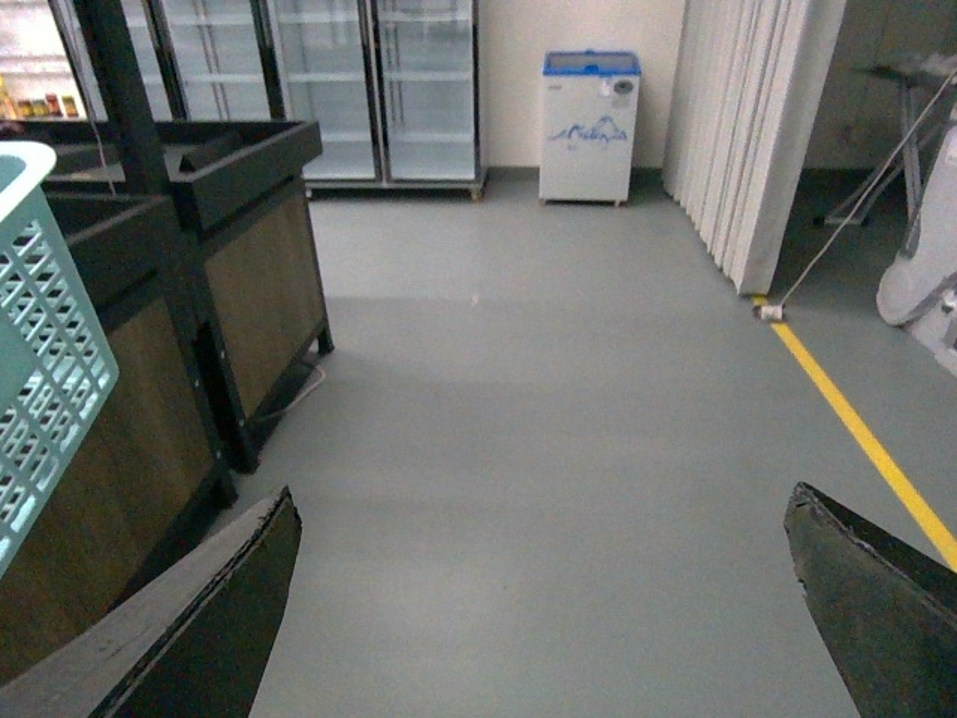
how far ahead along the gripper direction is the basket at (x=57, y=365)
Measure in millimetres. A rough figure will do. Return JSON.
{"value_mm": 245}
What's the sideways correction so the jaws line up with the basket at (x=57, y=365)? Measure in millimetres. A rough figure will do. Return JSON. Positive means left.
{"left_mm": 274}
